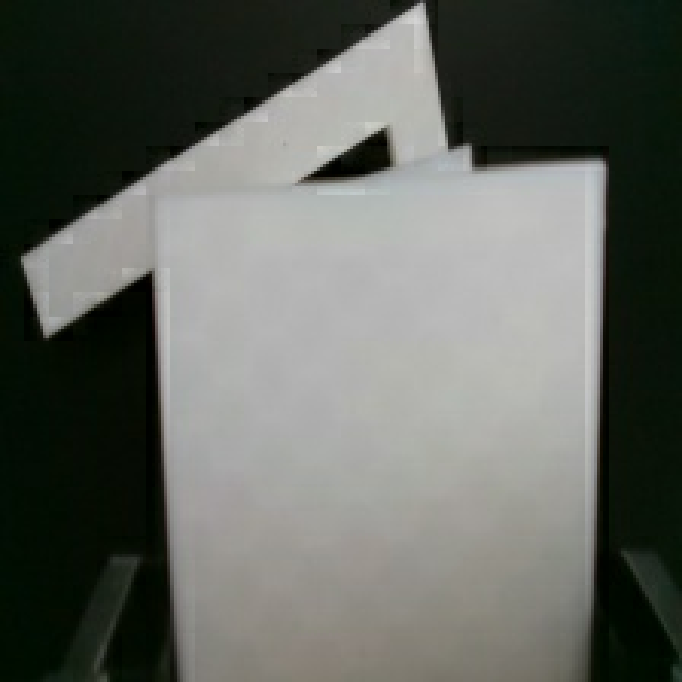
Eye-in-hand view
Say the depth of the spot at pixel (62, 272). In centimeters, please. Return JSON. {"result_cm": 19.5}
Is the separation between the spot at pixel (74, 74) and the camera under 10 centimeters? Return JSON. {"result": false}
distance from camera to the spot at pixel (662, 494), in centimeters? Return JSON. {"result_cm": 24.7}
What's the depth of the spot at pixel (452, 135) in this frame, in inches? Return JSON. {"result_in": 8.7}
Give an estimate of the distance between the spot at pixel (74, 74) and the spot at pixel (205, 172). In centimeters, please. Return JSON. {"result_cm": 7.3}
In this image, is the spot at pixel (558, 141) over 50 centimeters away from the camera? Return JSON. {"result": false}
